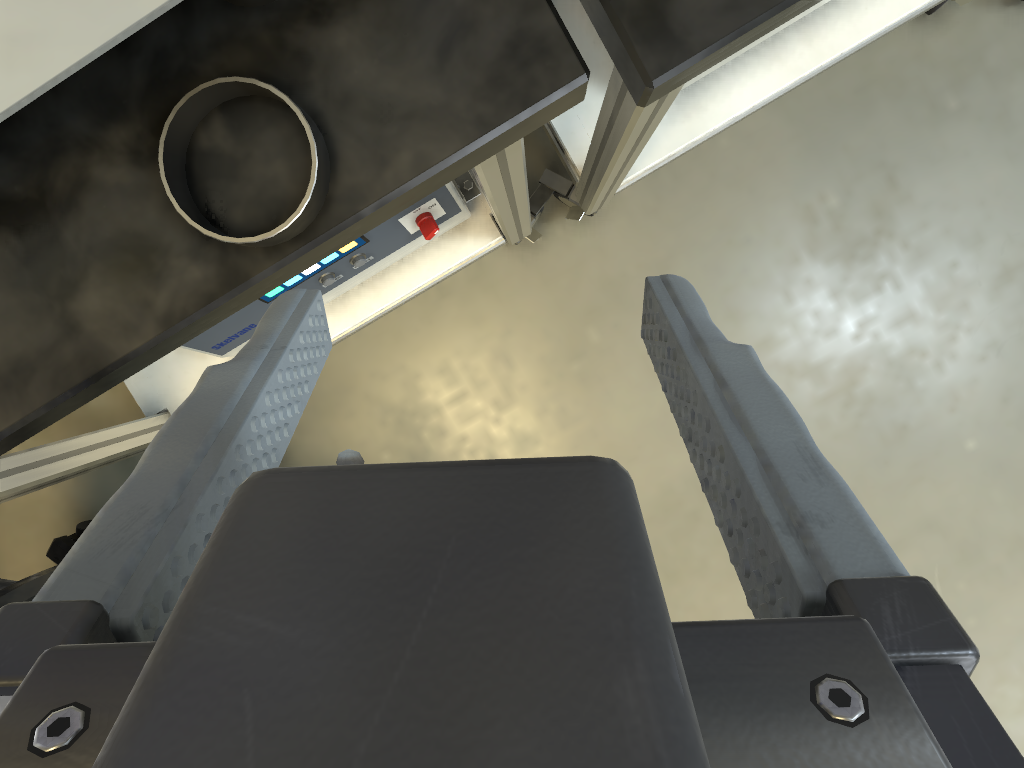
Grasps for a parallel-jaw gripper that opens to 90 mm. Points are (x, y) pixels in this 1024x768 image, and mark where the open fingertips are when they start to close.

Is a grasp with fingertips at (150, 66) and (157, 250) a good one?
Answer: No

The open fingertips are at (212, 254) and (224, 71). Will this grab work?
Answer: Yes

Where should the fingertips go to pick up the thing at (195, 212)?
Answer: [[216, 249], [287, 83]]

